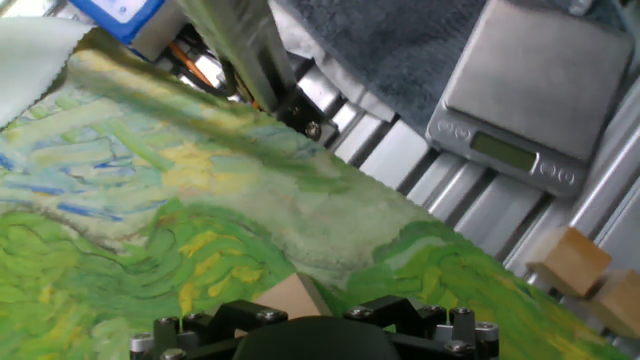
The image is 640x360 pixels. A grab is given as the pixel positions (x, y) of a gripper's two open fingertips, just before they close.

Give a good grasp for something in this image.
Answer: [[527, 301], [585, 212]]

